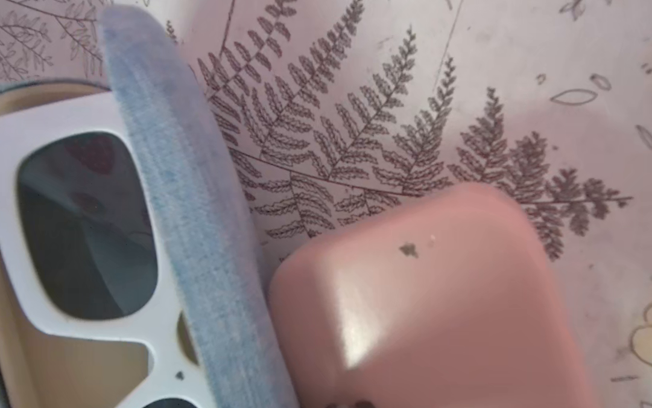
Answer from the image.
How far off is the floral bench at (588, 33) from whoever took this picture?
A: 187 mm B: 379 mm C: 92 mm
C

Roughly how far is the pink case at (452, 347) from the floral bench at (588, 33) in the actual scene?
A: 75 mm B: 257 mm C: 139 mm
A

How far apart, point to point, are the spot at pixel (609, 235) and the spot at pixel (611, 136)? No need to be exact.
23 mm.

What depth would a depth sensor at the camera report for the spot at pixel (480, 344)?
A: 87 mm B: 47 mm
A

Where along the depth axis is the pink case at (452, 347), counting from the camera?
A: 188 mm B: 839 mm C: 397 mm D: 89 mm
D

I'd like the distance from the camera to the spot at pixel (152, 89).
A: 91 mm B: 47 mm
A

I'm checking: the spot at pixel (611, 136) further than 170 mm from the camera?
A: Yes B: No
B

